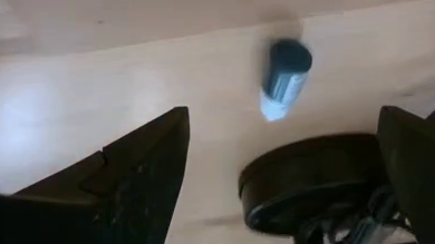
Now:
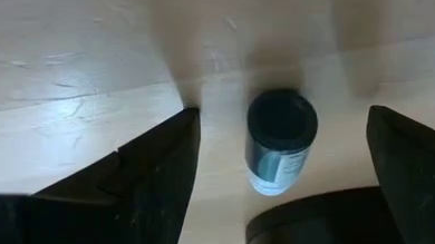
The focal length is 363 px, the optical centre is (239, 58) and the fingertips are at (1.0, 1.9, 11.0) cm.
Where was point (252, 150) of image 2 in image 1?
[268, 77]
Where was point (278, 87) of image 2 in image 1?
[283, 37]
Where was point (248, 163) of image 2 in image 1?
[259, 88]
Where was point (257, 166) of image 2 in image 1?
[267, 87]
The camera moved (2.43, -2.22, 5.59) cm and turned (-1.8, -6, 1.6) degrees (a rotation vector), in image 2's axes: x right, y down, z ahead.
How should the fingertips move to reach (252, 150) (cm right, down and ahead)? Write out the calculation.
In image 1: (268, 77)
Lens distortion: small
With the camera's turn undone = (268, 77) rotated by (1.8, 6, -1.6) degrees = (307, 64)
Shift in y = 64 - 150 = -86 px
Pixels from centre = 64 - 58 = 6 px
Depth = (focal length * move down - pixels from centre * move ahead) / shift = (363 * (-2.22) - 6 * 5.59) / (-86) = (-805.86 - 33.54) / (-86) = -839.4 / (-86) = 9.8 cm
Right of the camera = (x - centre x) * depth / focal length = (252 - 239) * 9.8 / 363 = 0.4 cm
Down from the camera = (y - centre y) * depth / focal length = (150 - 58) * 9.8 / 363 = 2.5 cm
From the fingertips = (right, down, depth) - fingertips = (0.4, 2.5, 9.8) - (1.0, 1.9, 11.0) = (-0.6, 0.6, -1.2) cm
Between the fingers? yes
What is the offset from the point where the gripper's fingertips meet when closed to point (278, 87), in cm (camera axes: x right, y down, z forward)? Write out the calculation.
In image 1: (283, 37)
Lens distortion: small
With the camera's turn undone = (283, 37) rotated by (1.8, 6, -1.6) degrees = (322, 23)
Shift in y = 23 - 87 = -64 px
Pixels from centre = 23 - 58 = -35 px
Depth = (focal length * move down - pixels from centre * move ahead) / shift = (363 * (-2.22) - (-35) * 5.59) / (-64) = (-805.86 - (-195.65)) / (-64) = -610.21 / (-64) = 9.5 cm
Right of the camera = (x - centre x) * depth / focal length = (278 - 239) * 9.5 / 363 = 1.0 cm
Down from the camera = (y - centre y) * depth / focal length = (87 - 58) * 9.5 / 363 = 0.8 cm
From the fingertips = (right, down, depth) - fingertips = (1.0, 0.8, 9.5) - (1.0, 1.9, 11.0) = (0.0, -1.1, -1.5) cm
Between the fingers? maybe
